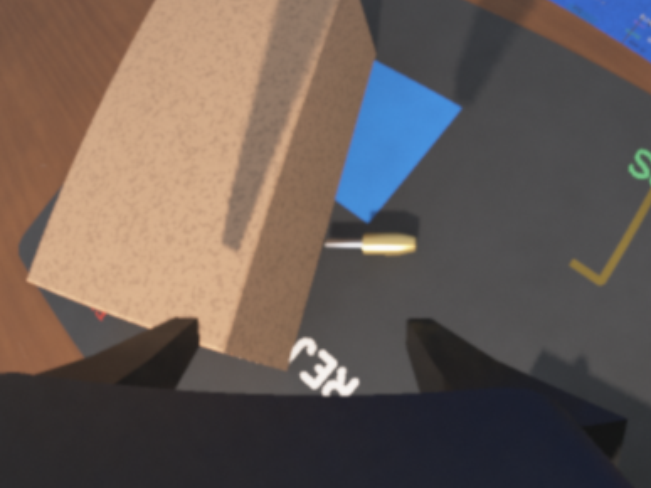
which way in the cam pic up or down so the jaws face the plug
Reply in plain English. It's up.
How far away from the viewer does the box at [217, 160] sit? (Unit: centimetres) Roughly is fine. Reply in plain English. It's about 19 centimeters away.
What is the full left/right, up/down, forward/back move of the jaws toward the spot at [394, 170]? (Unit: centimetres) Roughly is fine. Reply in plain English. It's 4 centimeters to the right, 4 centimeters up and 10 centimeters forward.
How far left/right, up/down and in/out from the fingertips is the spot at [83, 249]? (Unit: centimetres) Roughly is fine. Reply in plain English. Move the gripper 9 centimeters to the left, 1 centimeter up and 5 centimeters forward.
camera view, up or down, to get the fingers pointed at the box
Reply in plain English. It's up.
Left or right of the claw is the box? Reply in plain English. I'd say left.
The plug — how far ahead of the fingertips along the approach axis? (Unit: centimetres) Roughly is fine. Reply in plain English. 8 centimeters.
